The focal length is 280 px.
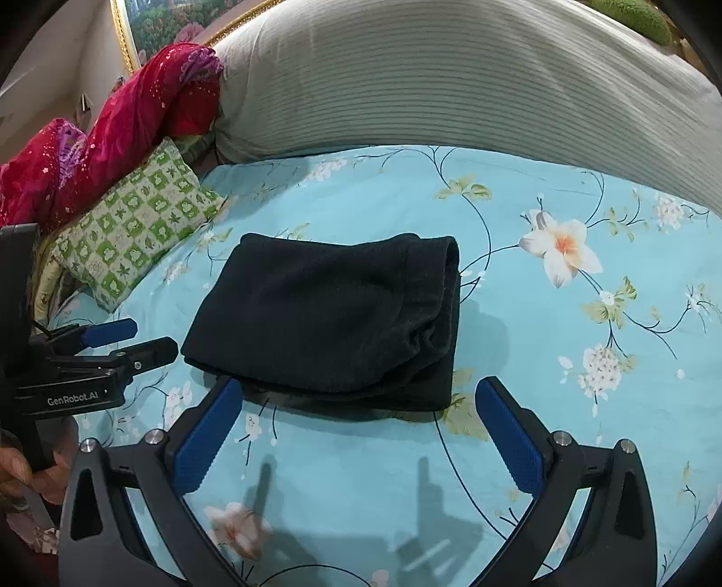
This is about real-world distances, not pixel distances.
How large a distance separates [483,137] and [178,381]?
1.726 feet

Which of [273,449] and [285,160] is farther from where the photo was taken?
[285,160]

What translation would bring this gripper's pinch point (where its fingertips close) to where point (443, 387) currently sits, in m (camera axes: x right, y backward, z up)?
(0.055, -0.042, -0.021)

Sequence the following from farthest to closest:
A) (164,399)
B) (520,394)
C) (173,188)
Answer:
(173,188) > (164,399) > (520,394)

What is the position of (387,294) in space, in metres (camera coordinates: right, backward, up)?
(0.020, -0.196, 0.004)

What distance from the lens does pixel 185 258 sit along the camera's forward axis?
415 millimetres

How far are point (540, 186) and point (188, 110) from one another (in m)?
0.663

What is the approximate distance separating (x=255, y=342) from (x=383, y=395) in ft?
0.381

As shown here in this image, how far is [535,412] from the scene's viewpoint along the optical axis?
0.545 feet

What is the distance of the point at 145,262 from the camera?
402 mm

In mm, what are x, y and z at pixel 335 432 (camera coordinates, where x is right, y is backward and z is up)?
(-17, -194, -101)

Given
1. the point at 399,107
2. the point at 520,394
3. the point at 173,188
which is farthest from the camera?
the point at 173,188

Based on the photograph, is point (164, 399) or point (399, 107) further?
point (399, 107)

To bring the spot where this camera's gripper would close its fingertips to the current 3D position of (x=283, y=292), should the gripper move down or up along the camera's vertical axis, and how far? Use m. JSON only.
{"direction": "up", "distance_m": 0.043}

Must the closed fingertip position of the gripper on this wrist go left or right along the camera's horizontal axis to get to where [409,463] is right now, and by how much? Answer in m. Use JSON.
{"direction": "right", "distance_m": 0.034}

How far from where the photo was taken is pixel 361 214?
34.7 centimetres

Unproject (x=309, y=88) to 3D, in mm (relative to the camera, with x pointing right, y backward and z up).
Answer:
(-86, -381, 371)

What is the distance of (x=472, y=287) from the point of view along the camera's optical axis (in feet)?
0.826

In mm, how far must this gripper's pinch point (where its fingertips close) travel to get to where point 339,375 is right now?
53

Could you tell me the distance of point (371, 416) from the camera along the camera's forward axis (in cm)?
19.8

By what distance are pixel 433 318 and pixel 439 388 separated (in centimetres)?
4.8

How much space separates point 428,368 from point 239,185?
0.538 m

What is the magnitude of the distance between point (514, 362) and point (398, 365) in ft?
0.365

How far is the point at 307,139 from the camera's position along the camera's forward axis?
47.0 cm

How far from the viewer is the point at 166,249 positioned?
44.0 cm

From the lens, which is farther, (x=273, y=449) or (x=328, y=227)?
(x=328, y=227)

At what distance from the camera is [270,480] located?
6.88 inches
